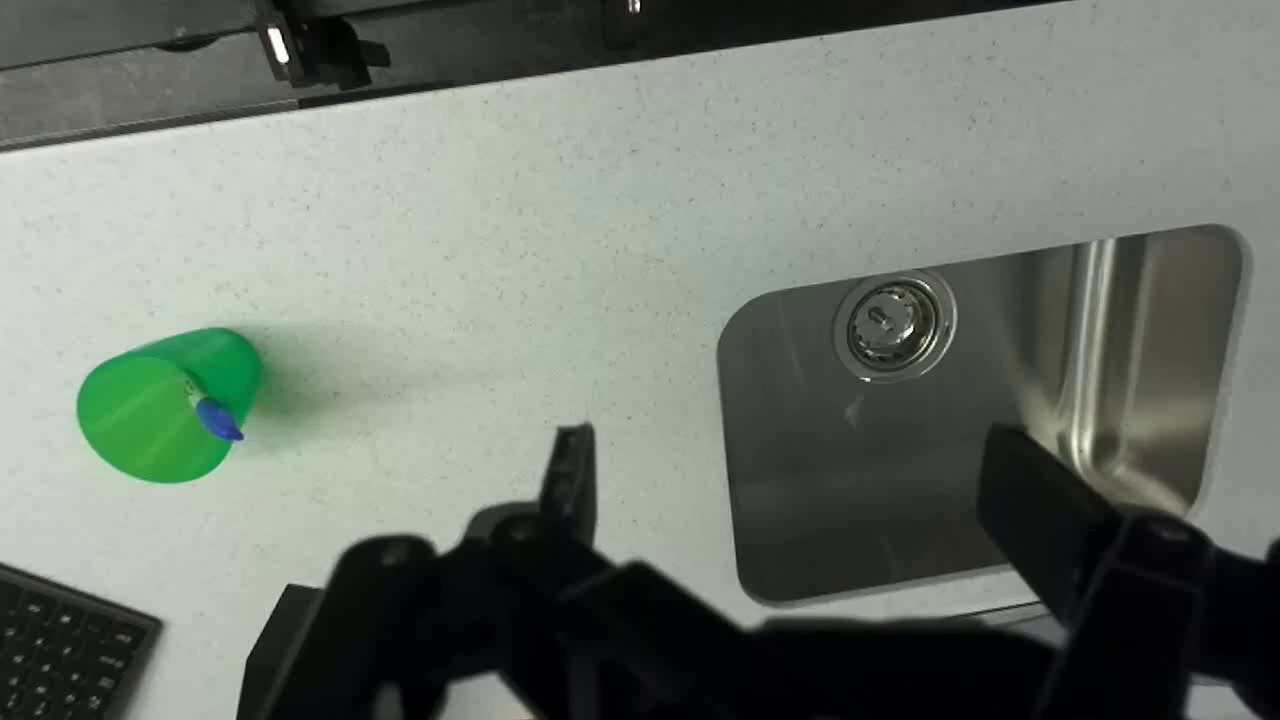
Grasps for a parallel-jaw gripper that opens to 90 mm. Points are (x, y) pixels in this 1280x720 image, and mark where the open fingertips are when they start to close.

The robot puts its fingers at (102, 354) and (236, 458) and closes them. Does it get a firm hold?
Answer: Yes

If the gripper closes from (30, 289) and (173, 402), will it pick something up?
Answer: No

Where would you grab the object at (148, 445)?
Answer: [[111, 342], [245, 452]]

